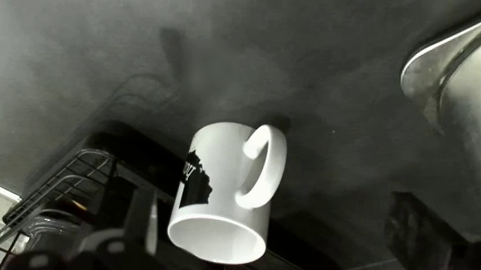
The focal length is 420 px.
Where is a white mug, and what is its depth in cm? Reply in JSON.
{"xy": [232, 175], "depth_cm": 36.2}
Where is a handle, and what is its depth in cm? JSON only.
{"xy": [267, 135], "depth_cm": 35.5}
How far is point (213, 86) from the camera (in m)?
0.370
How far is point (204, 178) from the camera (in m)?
0.365
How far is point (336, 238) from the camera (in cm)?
51.9
